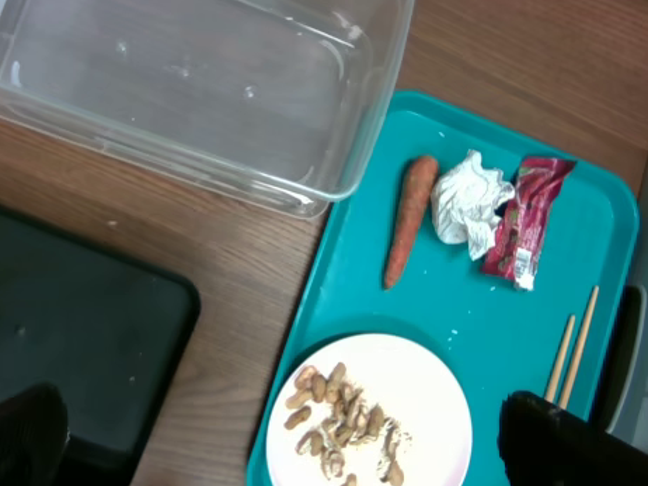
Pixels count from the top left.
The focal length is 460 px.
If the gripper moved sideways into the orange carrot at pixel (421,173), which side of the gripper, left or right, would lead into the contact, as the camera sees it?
right
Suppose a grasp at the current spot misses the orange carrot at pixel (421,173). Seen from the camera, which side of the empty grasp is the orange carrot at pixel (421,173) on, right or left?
right
